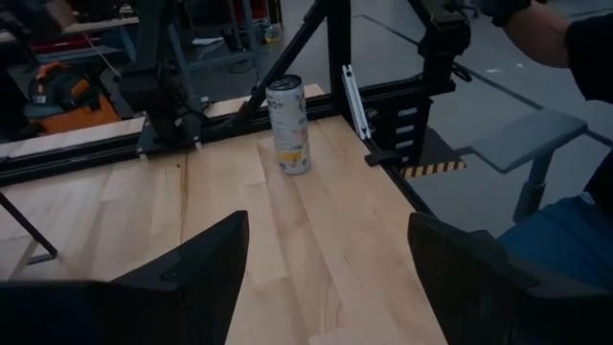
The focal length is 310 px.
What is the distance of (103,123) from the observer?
7.078 feet

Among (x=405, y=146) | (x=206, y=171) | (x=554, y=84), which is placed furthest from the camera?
(x=554, y=84)

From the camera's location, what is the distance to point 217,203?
497 mm

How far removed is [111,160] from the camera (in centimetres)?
61.4

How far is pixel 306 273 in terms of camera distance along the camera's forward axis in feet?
1.260

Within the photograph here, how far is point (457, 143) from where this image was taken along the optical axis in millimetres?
1958

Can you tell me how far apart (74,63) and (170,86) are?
2.347 metres

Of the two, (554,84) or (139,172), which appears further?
(554,84)

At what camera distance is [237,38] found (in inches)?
115.86

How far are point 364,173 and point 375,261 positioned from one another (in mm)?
176

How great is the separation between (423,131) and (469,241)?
0.733m

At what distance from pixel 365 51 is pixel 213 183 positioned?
121.65 inches

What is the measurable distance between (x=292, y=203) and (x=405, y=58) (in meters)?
2.939

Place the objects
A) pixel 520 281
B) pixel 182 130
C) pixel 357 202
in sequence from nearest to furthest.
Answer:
1. pixel 520 281
2. pixel 357 202
3. pixel 182 130

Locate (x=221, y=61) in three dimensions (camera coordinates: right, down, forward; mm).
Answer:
(-744, -972, 2644)

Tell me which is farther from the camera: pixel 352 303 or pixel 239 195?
pixel 239 195

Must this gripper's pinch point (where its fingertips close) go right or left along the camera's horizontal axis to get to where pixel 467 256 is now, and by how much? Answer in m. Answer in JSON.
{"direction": "right", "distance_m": 0.029}

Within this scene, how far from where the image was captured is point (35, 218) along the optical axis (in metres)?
0.503

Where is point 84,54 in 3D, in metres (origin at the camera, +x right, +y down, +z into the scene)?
(-1.746, -0.945, 2.391)

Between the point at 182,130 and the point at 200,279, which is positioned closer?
the point at 200,279

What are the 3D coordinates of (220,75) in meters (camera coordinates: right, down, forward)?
(-0.866, -0.986, 3.045)

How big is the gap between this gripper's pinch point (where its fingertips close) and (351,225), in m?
0.337

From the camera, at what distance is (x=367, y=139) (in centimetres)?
60.6

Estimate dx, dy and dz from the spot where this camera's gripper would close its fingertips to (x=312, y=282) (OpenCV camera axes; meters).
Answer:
(-0.005, 0.110, 0.266)

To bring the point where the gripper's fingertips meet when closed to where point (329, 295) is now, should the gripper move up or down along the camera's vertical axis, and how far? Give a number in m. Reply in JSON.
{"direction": "down", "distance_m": 0.120}

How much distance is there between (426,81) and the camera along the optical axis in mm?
721

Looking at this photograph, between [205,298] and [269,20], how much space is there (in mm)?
3933
